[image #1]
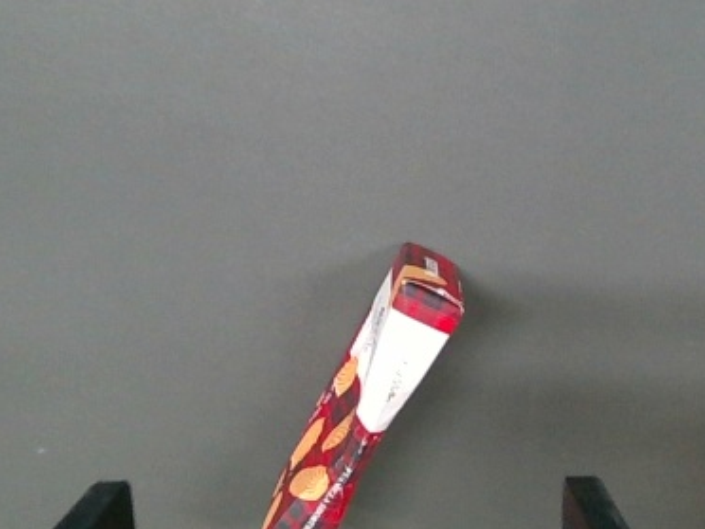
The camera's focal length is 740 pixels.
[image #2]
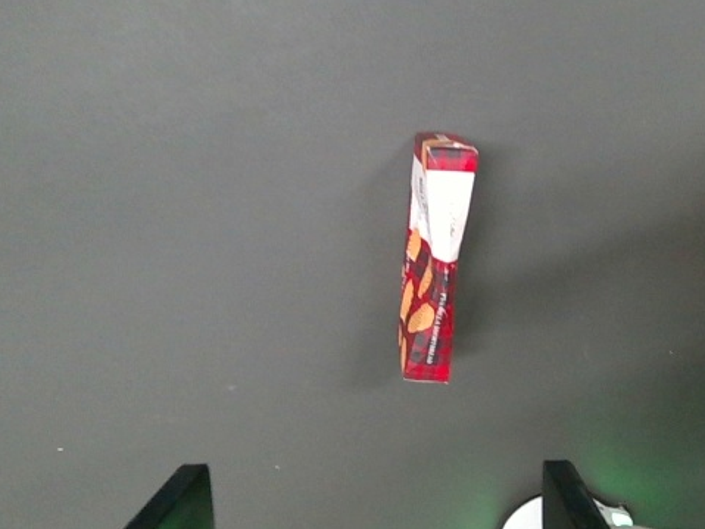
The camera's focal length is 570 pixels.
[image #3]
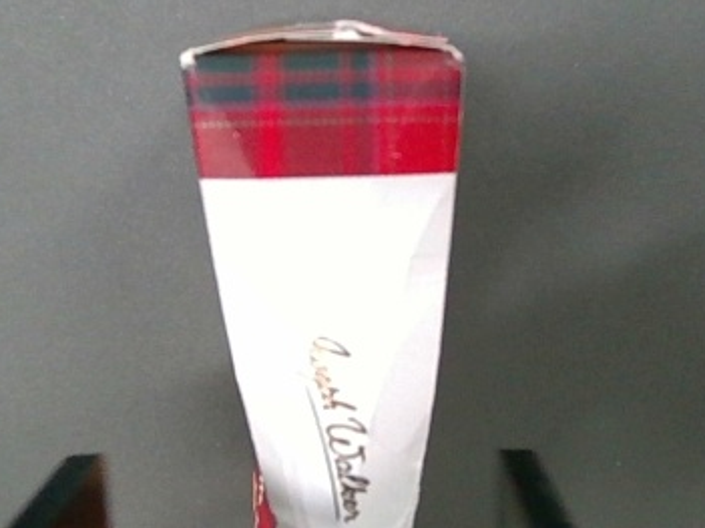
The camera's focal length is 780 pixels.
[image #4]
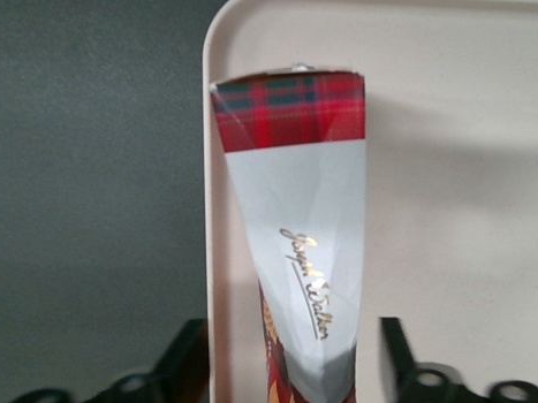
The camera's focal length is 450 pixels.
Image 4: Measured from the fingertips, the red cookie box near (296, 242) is 2.4 inches away.
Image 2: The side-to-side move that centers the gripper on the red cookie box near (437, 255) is 1.3 inches right.
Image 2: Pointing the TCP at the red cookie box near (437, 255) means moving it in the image up.
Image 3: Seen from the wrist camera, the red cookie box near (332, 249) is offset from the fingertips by 0.4 inches right.
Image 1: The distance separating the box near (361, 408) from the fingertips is 11.4 inches.
